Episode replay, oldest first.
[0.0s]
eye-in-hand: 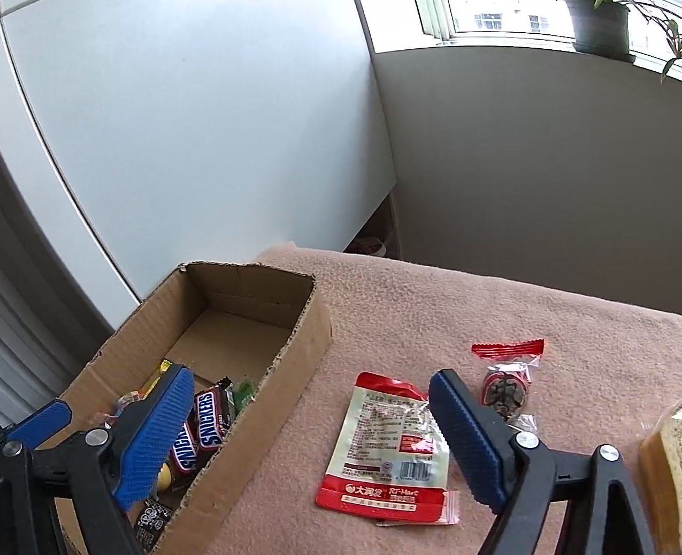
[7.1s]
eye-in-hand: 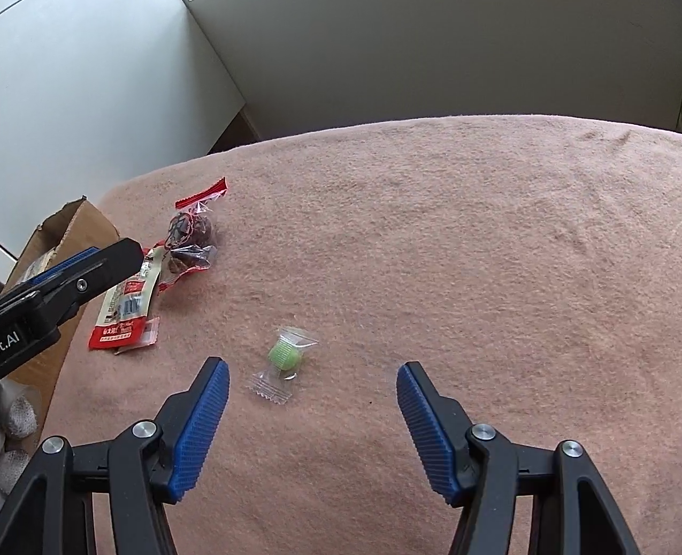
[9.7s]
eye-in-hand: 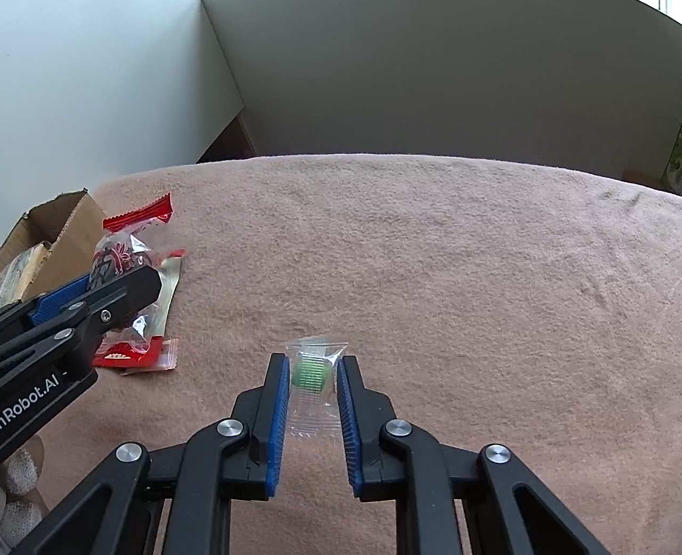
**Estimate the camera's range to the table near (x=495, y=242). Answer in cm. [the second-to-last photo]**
16.6 centimeters

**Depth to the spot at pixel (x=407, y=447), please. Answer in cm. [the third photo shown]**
7.1 centimeters

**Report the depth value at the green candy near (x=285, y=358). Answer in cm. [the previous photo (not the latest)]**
15.8 centimeters

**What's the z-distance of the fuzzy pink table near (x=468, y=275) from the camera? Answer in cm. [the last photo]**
19.1 centimeters

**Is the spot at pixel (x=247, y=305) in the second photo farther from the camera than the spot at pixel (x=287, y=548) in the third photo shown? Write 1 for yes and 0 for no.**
1

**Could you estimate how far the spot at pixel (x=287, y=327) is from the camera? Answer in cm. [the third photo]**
19.0 centimeters

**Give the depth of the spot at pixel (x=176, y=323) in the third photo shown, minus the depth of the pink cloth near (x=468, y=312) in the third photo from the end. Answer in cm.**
-6.5 centimeters

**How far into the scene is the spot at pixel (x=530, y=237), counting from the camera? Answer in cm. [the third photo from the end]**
67.0 centimeters

